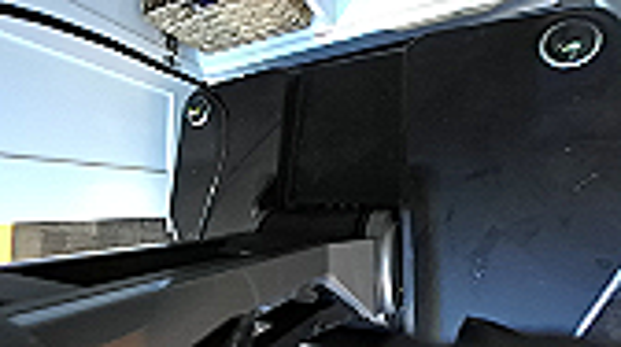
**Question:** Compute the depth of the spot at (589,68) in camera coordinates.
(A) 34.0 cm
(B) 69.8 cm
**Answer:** A

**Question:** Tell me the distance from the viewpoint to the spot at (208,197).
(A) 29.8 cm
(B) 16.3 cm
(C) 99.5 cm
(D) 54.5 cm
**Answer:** D

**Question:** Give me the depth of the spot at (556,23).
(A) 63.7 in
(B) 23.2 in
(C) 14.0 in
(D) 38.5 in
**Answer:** C

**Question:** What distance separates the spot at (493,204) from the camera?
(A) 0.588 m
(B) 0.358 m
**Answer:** B

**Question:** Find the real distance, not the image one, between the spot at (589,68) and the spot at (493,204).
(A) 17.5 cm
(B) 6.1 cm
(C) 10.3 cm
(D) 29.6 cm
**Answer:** A

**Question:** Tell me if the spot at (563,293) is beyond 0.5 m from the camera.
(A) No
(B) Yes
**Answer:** A

